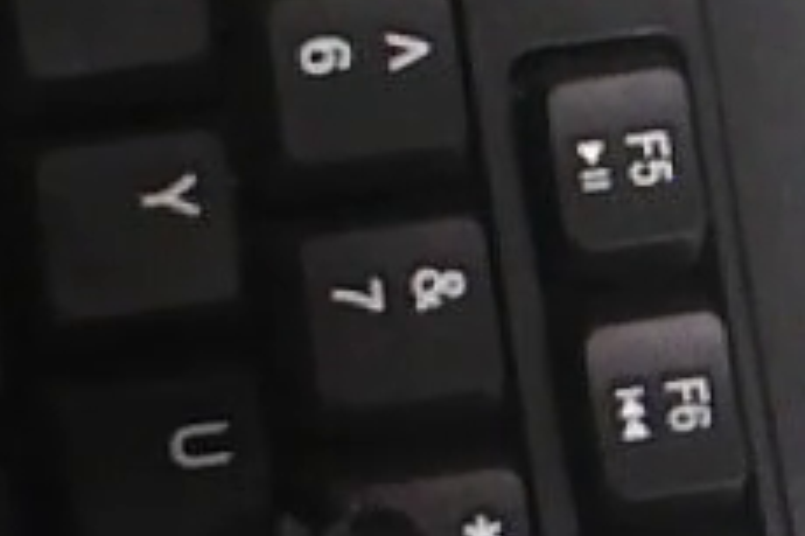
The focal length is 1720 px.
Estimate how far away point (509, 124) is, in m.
0.132
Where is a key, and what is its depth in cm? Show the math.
Position in the image: (134, 211)
Edges: (43, 238), (235, 220)
Apparent span = sqrt((235 - 43)^2 + (238 - 220)^2) = 193 px
Physical span ≈ 1.4 cm
Depth = focal length * physical span / apparent span = 1720 * 1.4 / 193 = 12.5 cm
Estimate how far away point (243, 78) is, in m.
0.131
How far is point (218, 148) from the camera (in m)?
0.129
